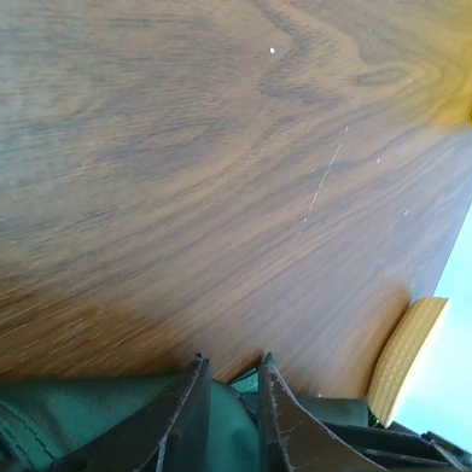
Question: In image terms, is the green cloth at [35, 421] left of the end effector?
Answer: yes

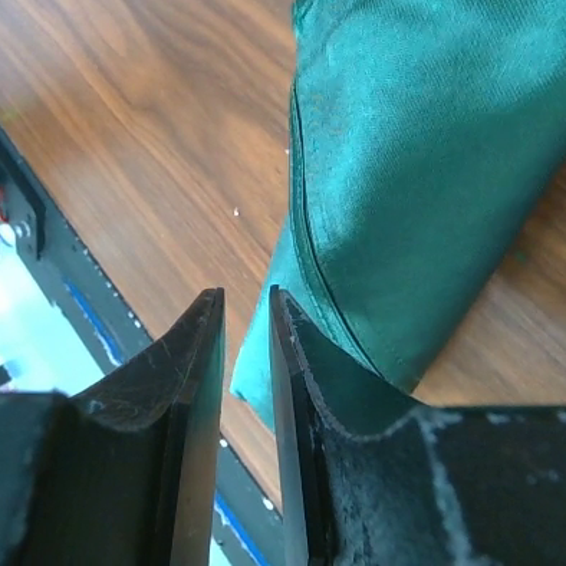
Question: In image terms, is the green cloth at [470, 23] left of the end effector?
Answer: no

